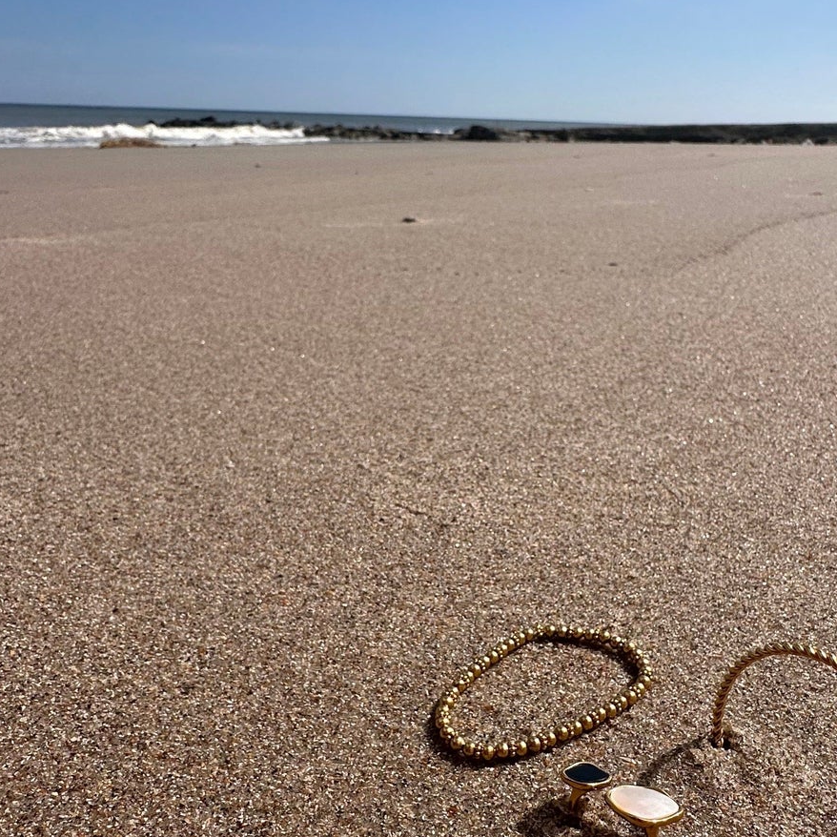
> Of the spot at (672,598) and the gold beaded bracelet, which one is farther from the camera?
spot at (672,598)
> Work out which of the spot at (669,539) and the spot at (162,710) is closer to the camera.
spot at (162,710)
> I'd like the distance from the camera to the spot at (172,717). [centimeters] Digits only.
32
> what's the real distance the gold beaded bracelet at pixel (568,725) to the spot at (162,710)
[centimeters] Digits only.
11
